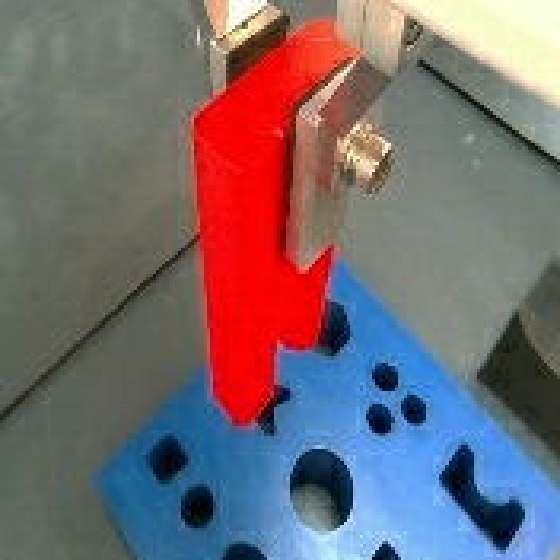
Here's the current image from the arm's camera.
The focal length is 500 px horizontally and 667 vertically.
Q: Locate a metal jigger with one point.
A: I can't tell, because I don't see any metal jigger.
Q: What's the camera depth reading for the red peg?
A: I'd estimate 13.6 centimeters.
